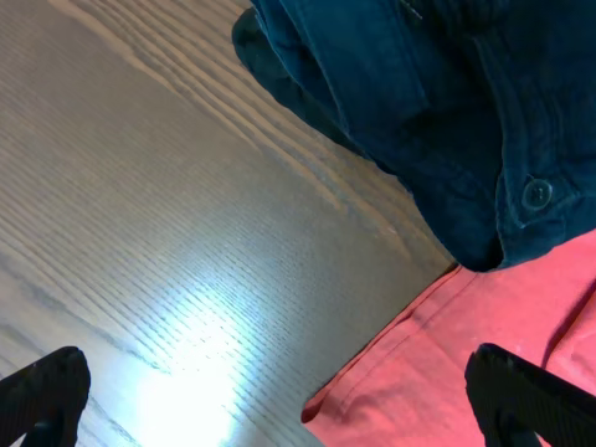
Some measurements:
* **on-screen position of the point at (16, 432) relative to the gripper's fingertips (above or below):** below
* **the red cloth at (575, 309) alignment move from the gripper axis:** right by 21.8 centimetres and down by 11.3 centimetres
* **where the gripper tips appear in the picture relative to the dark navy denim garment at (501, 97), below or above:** below
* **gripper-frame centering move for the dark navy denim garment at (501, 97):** right by 9.9 centimetres and up by 4.5 centimetres
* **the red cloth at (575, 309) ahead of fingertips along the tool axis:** 16.6 centimetres
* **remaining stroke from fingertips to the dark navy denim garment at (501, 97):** 11.4 centimetres
